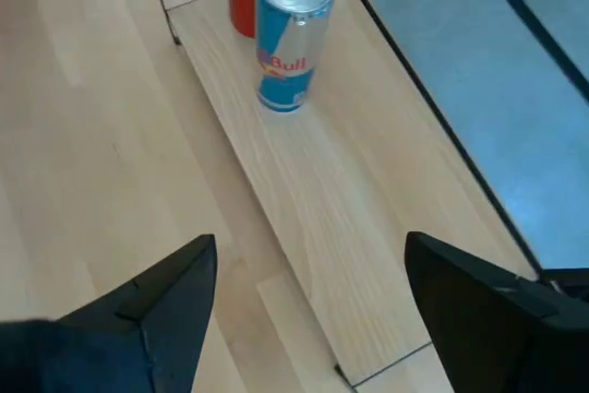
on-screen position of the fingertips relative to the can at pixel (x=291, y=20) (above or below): below
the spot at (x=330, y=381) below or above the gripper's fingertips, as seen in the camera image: below
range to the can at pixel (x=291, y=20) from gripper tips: 18.2 centimetres
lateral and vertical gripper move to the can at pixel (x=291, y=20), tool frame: left: 0.1 centimetres, up: 8.3 centimetres
